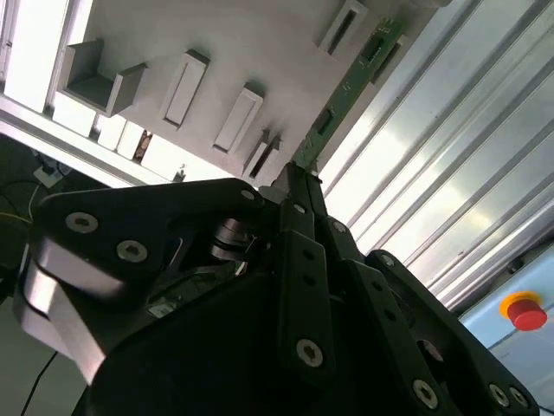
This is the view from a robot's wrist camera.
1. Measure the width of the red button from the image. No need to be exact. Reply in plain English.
Something like 3 centimeters.
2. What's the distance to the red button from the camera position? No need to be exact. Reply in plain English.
Depth: 31 centimeters.
